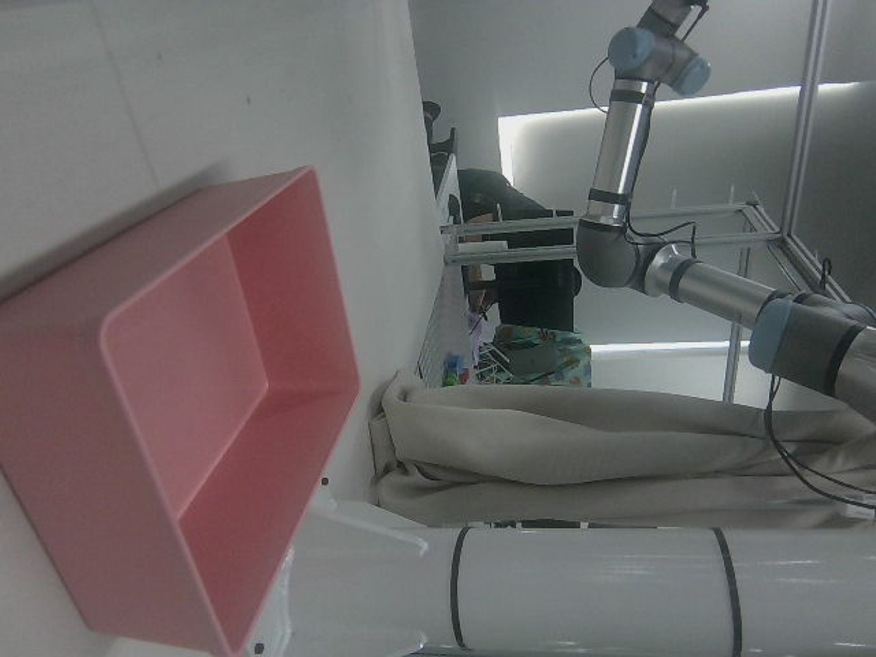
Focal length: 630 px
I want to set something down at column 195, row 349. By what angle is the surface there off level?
around 1°

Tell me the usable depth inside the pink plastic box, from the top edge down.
around 100 mm

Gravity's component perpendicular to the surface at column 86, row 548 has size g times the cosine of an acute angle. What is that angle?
around 86°

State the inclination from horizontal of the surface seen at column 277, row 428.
around 90°

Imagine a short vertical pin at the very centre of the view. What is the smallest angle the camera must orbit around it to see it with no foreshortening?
around 10°

